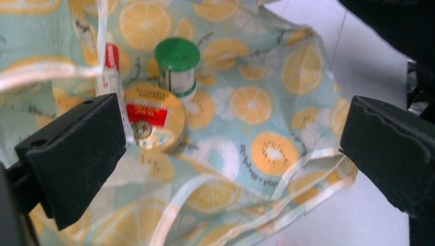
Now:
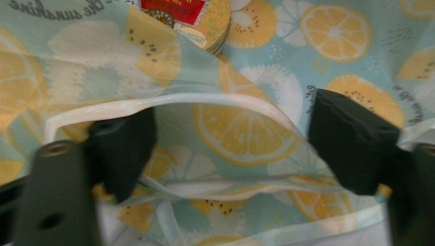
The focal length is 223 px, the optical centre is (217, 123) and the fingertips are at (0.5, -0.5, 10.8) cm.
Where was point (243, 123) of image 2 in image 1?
[208, 191]
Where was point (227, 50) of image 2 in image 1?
[186, 132]
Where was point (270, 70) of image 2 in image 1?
[216, 140]
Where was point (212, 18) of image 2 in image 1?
[175, 120]
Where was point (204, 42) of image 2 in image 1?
[172, 137]
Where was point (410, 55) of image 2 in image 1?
[294, 115]
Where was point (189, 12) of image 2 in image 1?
[159, 119]
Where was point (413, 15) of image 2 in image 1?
[290, 91]
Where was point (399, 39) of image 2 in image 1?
[287, 105]
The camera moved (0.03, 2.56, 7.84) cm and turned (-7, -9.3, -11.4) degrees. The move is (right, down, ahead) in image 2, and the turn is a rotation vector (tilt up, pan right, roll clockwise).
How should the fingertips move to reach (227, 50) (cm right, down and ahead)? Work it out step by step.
In image 1: (186, 132)
Lens distortion: small
Corrected for the turn = (186, 132) rotated by (7, 9.3, 11.4) degrees = (224, 102)
Disparity in y = 102 − 50 = 52 px
Pixels from centre = 102 − 123 = -21 px
Depth = (focal length × move down − pixels from centre × move ahead) ÷ disparity = (223 × 2.56 − (-21) × 7.84) ÷ 52 = (570.88 − (-164.64)) ÷ 52 = 735.52 ÷ 52 = 14.1 cm
Right of the camera = (x − centre x) × depth ÷ focal length = (227 − 217) × 14.1 ÷ 223 = 0.6 cm
Down from the camera = (y − centre y) × depth ÷ focal length = (50 − 123) × 14.1 ÷ 223 = -4.6 cm
From the fingertips = (right, down, depth) − fingertips = (0.6, -4.6, 14.1) − (0.5, -0.5, 10.8) = (0.1, -4.1, 3.3) cm
Between the fingers? no
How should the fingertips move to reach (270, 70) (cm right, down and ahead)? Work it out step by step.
In image 1: (216, 140)
Lens distortion: small
Corrected for the turn = (216, 140) rotated by (7, 9.3, 11.4) degrees = (252, 116)
Disparity in y = 116 − 70 = 46 px
Pixels from centre = 116 − 123 = -7 px
Depth = (focal length × move down − pixels from centre × move ahead) ÷ disparity = (223 × 2.56 − (-7) × 7.84) ÷ 46 = (570.88 − (-54.88)) ÷ 46 = 625.76 ÷ 46 = 13.6 cm
Right of the camera = (x − centre x) × depth ÷ focal length = (270 − 217) × 13.6 ÷ 223 = 3.2 cm
Down from the camera = (y − centre y) × depth ÷ focal length = (70 − 123) × 13.6 ÷ 223 = -3.2 cm
From the fingertips = (right, down, depth) − fingertips = (3.2, -3.2, 13.6) − (0.5, -0.5, 10.8) = (2.7, -2.7, 2.8) cm
Between the fingers? no
